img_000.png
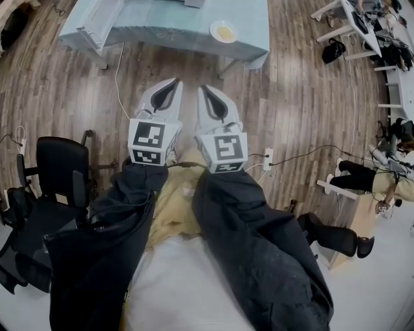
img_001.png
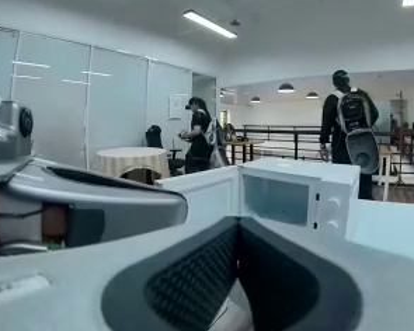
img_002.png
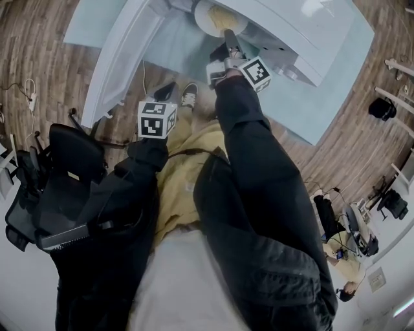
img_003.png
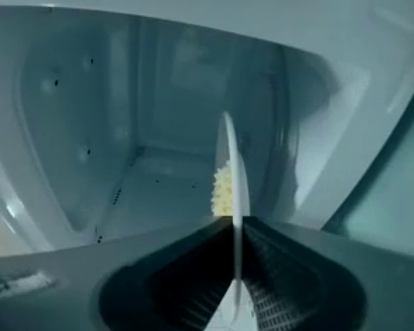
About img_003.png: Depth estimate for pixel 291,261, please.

Looks like 0.07 meters.

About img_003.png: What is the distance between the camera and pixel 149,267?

I'd say 0.07 meters.

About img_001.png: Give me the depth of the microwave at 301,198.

0.86 meters.

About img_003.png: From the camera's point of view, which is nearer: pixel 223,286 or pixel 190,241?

It's pixel 190,241.

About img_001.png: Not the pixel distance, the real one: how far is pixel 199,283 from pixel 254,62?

About 4.94 meters apart.

